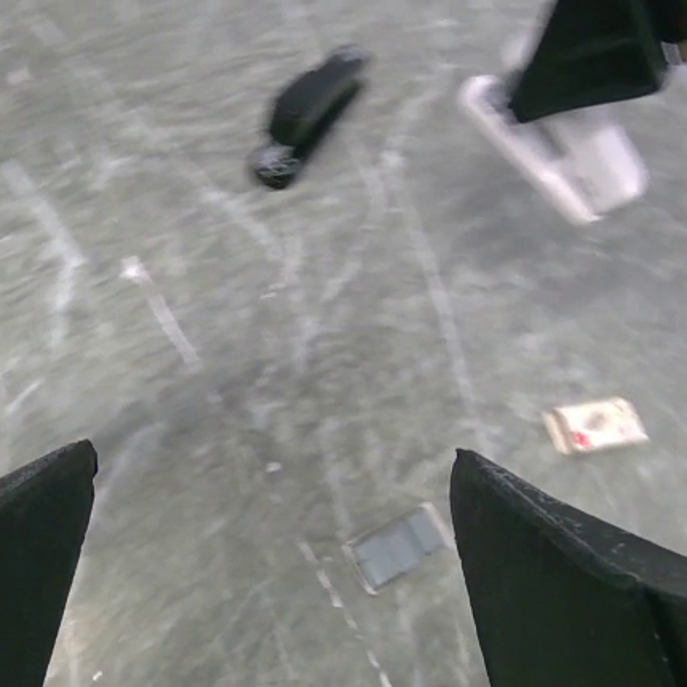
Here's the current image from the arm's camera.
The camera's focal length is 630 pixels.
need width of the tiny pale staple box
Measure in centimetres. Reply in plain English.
The tiny pale staple box measures 3.3 cm across.
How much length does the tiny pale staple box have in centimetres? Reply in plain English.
At its longest, the tiny pale staple box measures roughly 5.9 cm.
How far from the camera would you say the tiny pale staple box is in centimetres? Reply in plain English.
Along the camera's viewing axis, the tiny pale staple box is 41.0 cm out.
